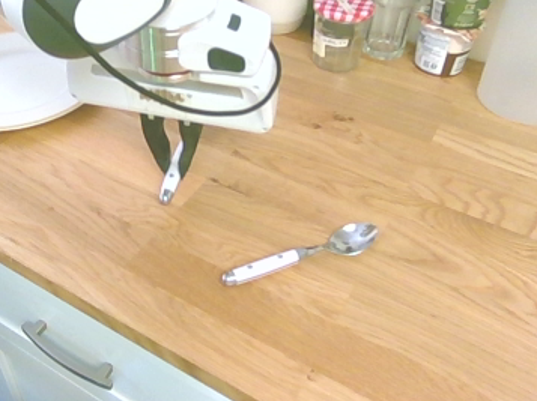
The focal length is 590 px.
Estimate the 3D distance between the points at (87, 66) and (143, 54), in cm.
8.3
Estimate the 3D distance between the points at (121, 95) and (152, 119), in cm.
4.2
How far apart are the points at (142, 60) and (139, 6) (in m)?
0.10
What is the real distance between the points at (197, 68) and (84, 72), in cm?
12.0
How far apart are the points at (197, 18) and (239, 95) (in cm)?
8.9
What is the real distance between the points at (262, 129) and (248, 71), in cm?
7.8
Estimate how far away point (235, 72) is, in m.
0.48
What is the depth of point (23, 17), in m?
0.37
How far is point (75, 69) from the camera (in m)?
0.54
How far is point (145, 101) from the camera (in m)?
0.55
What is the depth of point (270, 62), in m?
0.51
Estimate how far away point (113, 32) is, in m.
0.39
